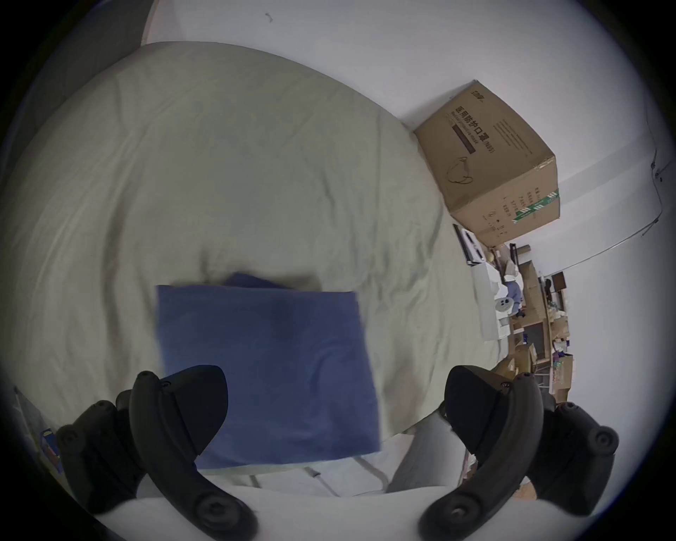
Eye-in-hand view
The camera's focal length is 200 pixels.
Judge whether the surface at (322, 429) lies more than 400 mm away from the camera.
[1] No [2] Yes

1

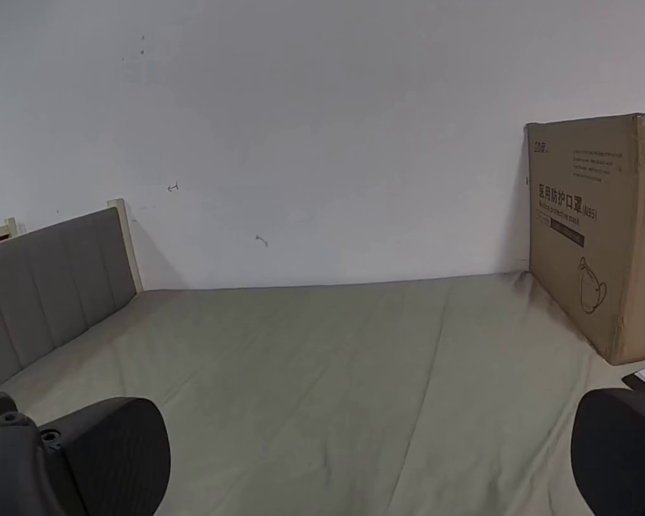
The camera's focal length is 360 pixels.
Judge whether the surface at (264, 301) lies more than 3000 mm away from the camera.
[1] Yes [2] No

2

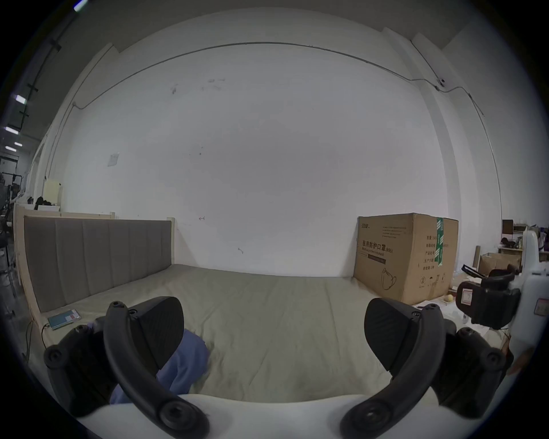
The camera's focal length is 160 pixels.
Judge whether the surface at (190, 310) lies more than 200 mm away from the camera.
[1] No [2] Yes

2

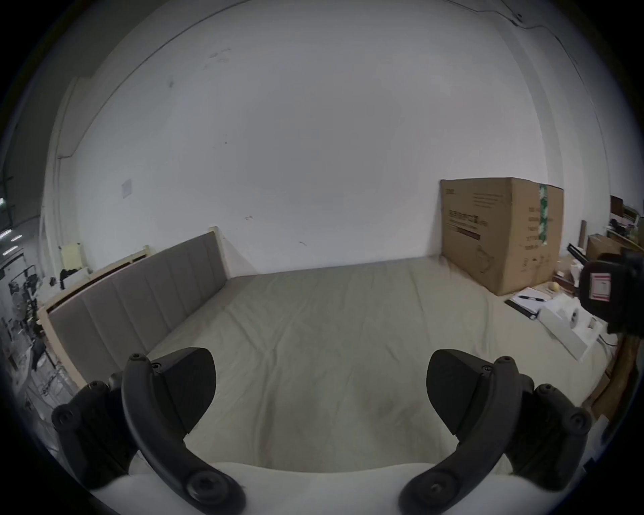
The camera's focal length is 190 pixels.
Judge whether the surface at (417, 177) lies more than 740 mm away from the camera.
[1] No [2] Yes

2

